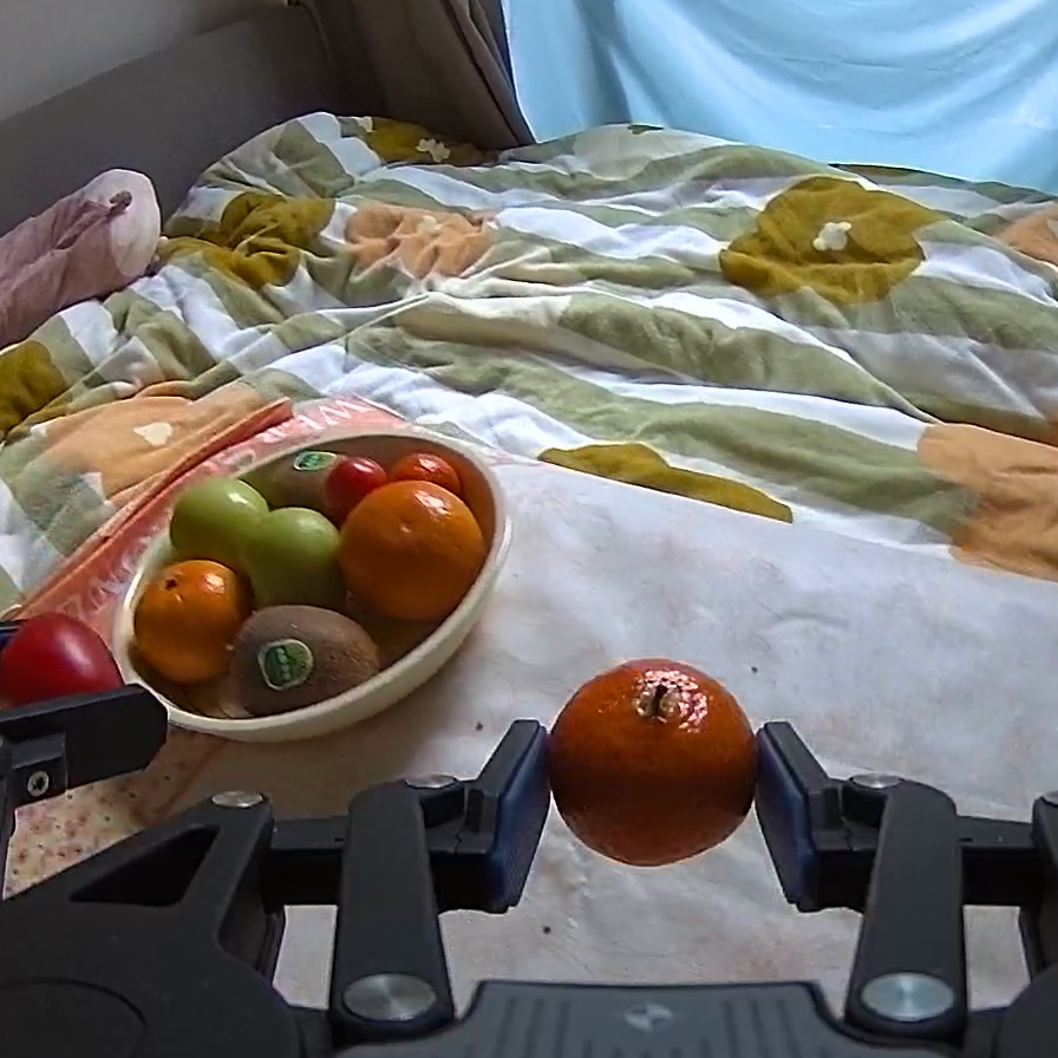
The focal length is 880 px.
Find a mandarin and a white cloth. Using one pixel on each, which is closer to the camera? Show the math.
Mandarin: at (652, 776), depth: about 12.8 cm
White cloth: at (986, 703), depth: about 31.8 cm
Compare the depths: 12.8 < 31.8
Closer to the camera: mandarin
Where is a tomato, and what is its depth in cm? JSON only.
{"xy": [53, 661], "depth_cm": 15.0}
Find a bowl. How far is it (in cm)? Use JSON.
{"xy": [452, 637], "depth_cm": 34.3}
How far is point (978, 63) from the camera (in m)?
1.240
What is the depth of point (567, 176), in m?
1.332
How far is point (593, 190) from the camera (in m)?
1.272
